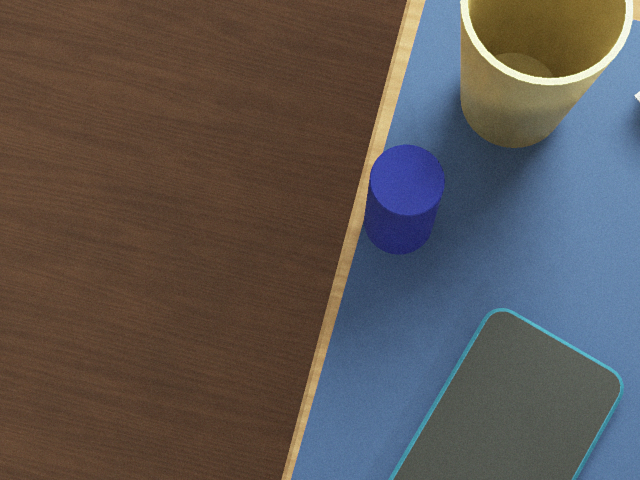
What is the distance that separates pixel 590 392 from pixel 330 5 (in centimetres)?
89.5

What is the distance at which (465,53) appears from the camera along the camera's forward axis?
701 mm

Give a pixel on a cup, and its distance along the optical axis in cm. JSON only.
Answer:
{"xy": [535, 52], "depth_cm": 78.3}

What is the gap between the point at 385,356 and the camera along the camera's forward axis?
0.751 metres

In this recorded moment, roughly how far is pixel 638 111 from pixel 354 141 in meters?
0.760

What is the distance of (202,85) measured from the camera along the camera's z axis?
5.081 feet

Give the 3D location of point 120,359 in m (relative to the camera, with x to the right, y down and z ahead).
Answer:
(-0.186, 0.112, 1.475)

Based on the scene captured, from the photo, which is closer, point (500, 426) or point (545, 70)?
point (500, 426)

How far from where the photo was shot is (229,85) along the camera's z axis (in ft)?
5.082

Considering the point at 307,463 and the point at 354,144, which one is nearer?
the point at 307,463

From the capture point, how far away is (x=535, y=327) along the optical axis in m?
0.748

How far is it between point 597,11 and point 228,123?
854 mm

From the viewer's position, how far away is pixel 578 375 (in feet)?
2.433

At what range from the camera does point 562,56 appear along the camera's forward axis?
0.767 m

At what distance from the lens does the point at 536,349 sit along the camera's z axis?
0.745 metres

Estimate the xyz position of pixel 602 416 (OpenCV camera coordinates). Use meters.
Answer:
(0.132, 0.082, 0.737)

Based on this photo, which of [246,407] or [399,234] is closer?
[399,234]

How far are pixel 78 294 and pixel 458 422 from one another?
811mm
